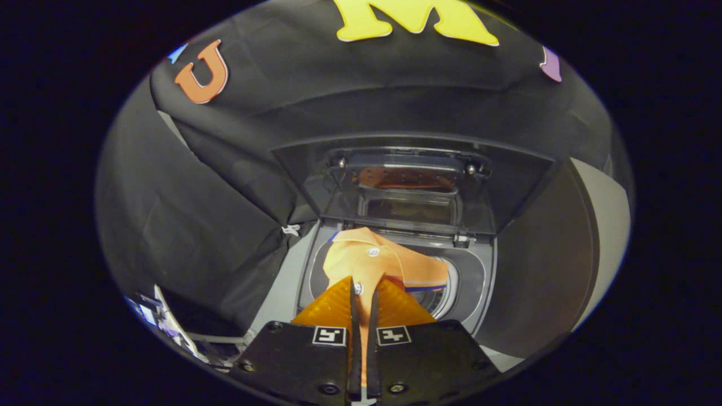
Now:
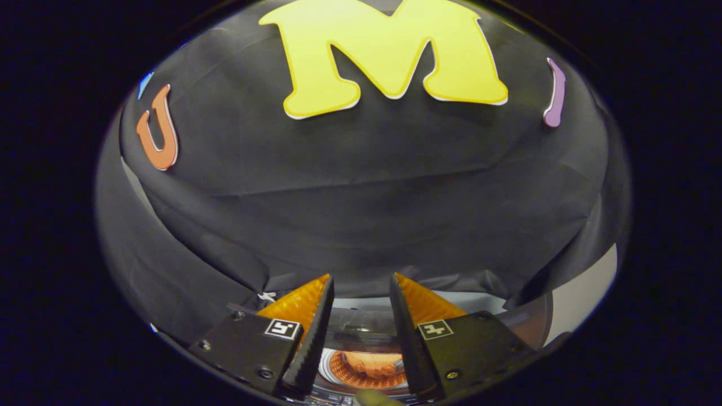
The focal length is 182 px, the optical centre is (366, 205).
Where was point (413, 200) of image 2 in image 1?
[437, 107]
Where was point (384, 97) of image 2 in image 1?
[409, 32]
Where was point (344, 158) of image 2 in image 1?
[380, 69]
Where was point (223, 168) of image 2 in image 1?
[270, 85]
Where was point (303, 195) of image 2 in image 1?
[344, 100]
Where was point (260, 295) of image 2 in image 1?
[284, 228]
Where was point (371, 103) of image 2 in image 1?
[399, 36]
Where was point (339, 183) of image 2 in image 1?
[376, 88]
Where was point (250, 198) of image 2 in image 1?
[293, 108]
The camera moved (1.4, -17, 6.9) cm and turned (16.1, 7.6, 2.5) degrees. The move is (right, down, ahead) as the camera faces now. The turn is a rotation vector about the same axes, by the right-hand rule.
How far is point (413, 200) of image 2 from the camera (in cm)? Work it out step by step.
Same point in image 1: (437, 107)
Lens distortion: too large to triangulate
Depth ≈ 40.8 cm
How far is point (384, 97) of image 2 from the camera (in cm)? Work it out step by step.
Same point in image 1: (409, 32)
Lens distortion: too large to triangulate
Depth ≈ 23.9 cm
